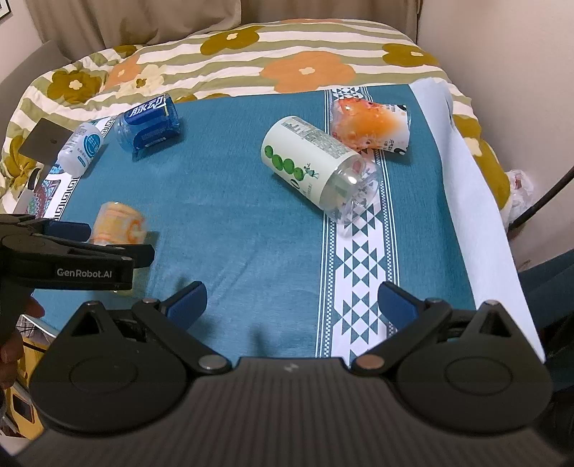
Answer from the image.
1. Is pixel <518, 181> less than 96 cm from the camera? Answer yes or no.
yes
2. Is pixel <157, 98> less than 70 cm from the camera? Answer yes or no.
yes
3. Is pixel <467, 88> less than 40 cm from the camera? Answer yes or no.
no
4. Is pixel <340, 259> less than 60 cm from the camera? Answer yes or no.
yes
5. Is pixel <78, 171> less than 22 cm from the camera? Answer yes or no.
no
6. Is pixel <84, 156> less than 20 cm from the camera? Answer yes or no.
no
